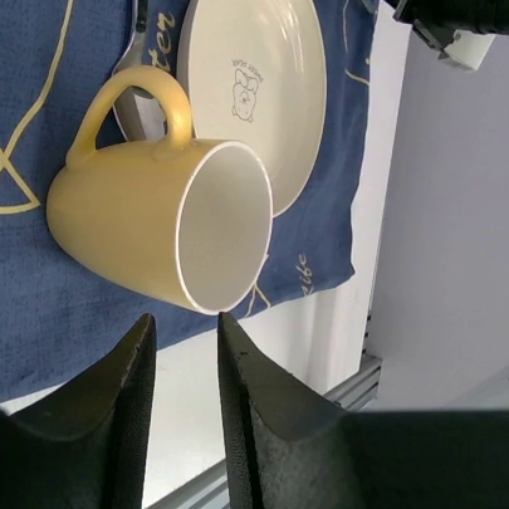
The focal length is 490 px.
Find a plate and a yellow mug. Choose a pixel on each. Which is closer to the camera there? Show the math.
Plate: pixel (251, 55), depth ~ 38.5 cm
Yellow mug: pixel (167, 216), depth ~ 20.1 cm
Comparison: 20.1 < 38.5
Closer to the camera: yellow mug
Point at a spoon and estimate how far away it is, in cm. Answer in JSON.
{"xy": [140, 116], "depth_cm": 28.5}
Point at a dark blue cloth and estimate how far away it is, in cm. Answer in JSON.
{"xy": [3, 317], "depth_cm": 24.8}
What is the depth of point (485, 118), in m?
0.747
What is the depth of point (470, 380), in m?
0.793
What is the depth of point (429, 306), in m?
0.819
